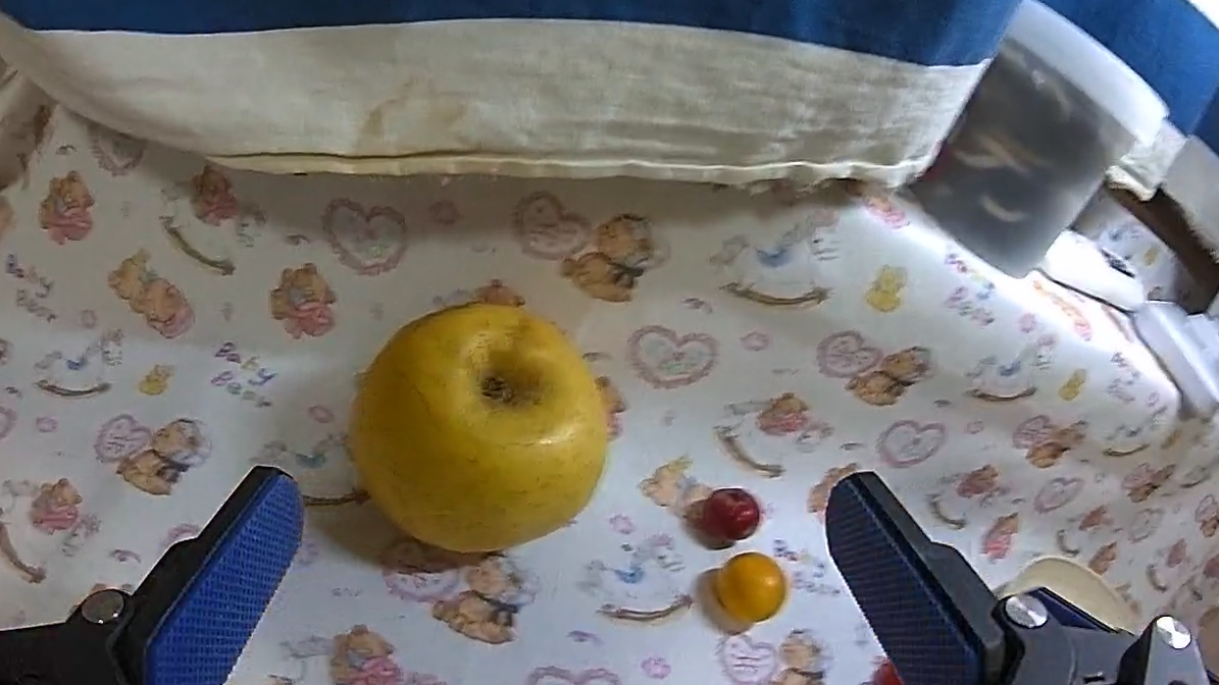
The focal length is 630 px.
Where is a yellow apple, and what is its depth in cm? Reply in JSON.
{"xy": [480, 428], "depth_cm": 18.0}
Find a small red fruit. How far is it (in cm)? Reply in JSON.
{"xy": [729, 515], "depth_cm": 24.4}
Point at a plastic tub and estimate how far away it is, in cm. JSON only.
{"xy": [1053, 110], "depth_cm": 18.2}
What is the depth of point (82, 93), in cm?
14.0
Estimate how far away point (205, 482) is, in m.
0.20
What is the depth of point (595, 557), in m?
0.23
